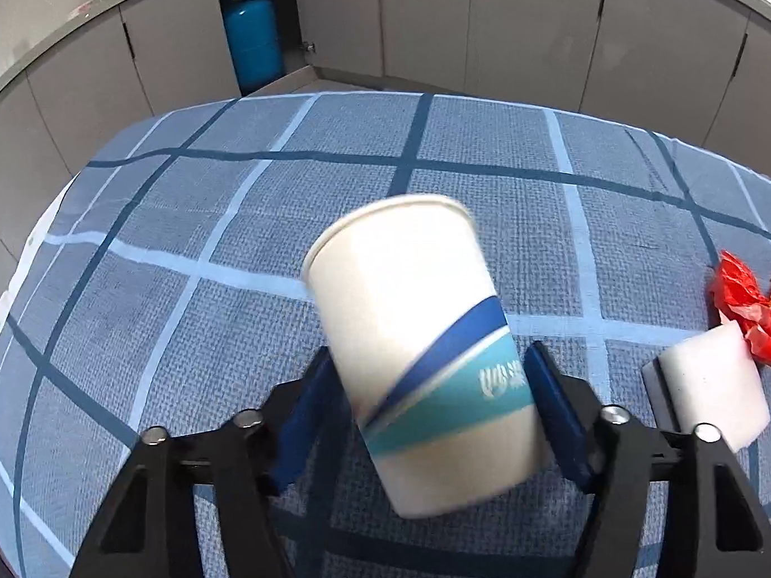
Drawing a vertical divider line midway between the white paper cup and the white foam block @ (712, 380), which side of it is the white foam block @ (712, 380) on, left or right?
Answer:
right
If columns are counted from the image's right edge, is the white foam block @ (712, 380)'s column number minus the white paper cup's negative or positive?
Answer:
negative
